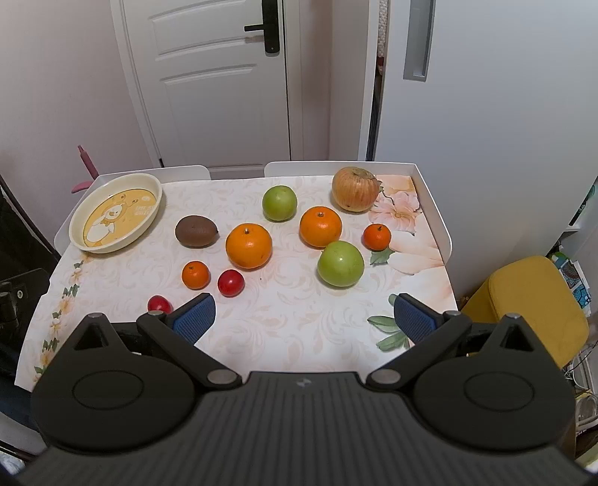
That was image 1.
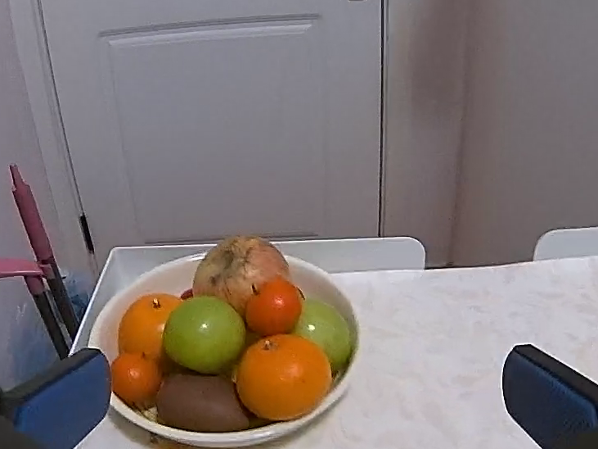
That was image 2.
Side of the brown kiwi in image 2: left.
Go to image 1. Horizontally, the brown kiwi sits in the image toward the left.
